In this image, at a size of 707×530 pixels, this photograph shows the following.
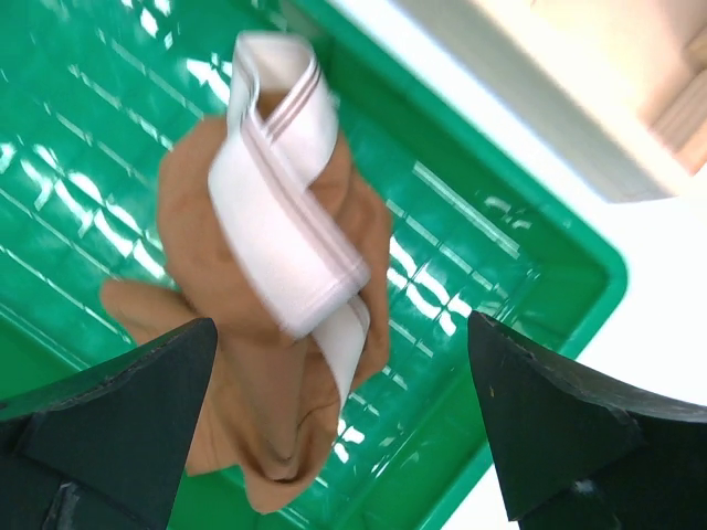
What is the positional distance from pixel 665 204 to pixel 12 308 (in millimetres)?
399

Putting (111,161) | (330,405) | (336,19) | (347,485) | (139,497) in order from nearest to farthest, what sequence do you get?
(139,497), (336,19), (330,405), (111,161), (347,485)

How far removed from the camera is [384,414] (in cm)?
26.6

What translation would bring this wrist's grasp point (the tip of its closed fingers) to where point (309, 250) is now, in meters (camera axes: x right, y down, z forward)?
(-0.012, -0.026, 0.015)

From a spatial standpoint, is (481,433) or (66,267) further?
(66,267)

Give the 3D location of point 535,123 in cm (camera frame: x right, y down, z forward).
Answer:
(10.6, -8.6, 25.6)

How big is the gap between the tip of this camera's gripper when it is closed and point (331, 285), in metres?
0.021

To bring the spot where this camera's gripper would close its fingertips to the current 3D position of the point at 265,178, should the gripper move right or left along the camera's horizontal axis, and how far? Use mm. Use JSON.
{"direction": "left", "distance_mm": 29}

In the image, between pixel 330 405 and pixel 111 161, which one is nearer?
pixel 330 405

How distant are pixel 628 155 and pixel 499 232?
0.076 m

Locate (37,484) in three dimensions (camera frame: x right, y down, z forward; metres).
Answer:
(-0.049, 0.033, 0.066)

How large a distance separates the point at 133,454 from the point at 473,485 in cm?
17.2

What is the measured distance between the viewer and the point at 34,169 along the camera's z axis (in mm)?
241

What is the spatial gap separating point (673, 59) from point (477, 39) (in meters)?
0.134

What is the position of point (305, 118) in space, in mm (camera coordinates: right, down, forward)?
(-23, -70, 203)

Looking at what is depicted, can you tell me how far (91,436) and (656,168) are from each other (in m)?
0.259

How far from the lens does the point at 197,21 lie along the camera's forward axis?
9.54 inches

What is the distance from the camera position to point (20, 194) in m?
0.241

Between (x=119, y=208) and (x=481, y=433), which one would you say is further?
(x=119, y=208)

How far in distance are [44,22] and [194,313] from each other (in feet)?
0.617

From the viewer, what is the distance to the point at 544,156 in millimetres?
267

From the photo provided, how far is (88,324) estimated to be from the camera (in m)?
0.248

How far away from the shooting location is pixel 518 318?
0.258m

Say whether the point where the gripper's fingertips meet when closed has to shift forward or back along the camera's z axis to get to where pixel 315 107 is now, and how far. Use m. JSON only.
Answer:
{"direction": "forward", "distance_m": 0.057}

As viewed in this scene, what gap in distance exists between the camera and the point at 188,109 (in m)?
0.246

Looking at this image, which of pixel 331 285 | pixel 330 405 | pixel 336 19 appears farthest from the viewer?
pixel 330 405

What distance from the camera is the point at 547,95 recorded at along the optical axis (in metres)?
0.229
